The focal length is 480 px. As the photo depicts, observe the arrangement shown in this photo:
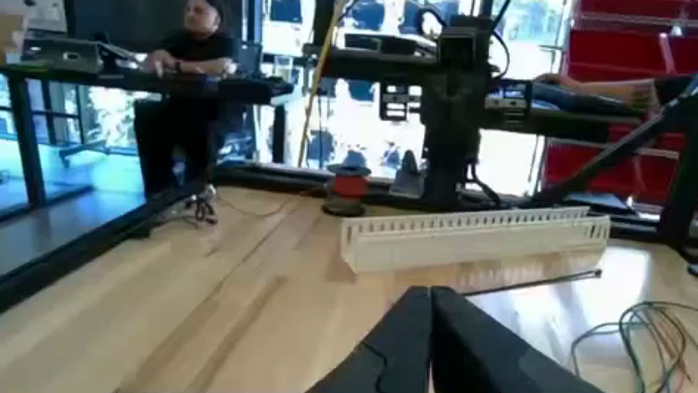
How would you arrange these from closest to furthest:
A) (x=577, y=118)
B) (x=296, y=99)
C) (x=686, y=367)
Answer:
(x=686, y=367) → (x=577, y=118) → (x=296, y=99)

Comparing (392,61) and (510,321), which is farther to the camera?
(392,61)

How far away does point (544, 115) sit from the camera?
106.8cm

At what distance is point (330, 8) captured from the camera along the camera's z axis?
111.8 centimetres

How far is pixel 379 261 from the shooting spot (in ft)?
1.754

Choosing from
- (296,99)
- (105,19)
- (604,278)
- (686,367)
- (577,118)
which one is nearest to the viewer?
(686,367)

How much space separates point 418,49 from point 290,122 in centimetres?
138.3

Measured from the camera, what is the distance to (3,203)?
286.8 centimetres

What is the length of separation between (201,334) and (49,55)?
2.342 meters

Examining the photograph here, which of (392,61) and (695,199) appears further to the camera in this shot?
(392,61)

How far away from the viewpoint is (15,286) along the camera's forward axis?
437 millimetres

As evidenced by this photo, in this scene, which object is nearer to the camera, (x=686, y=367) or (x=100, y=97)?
(x=686, y=367)

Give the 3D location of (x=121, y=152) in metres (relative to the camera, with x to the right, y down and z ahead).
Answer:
(-1.738, -0.333, 3.828)

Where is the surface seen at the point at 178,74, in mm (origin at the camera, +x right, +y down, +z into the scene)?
(-780, -561, 2308)

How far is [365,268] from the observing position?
0.532 meters

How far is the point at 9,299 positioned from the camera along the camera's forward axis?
427mm

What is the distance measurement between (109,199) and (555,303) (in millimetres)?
3111

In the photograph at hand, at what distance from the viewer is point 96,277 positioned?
0.483m

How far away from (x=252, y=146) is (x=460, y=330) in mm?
3063

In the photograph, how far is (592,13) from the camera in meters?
3.015

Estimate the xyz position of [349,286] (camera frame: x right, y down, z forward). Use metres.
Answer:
(0.002, 0.095, 0.499)

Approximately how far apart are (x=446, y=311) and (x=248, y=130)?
2994mm

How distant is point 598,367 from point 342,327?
227 mm
